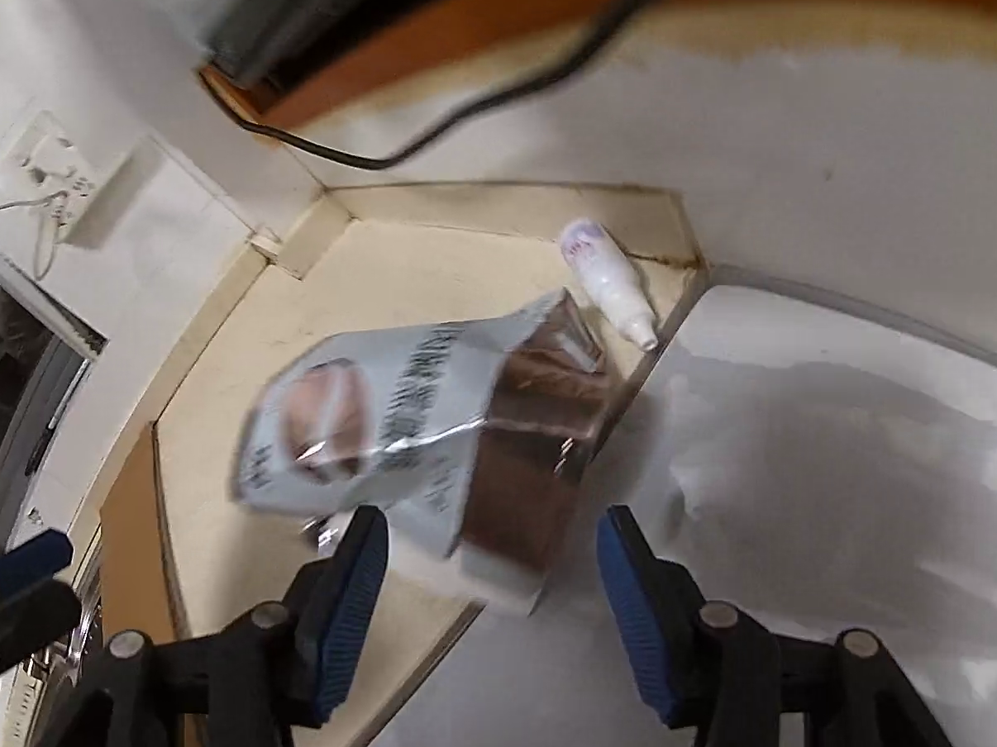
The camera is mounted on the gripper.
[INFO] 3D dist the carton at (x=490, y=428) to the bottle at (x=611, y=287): 94mm
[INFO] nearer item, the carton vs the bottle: the carton
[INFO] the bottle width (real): 22mm
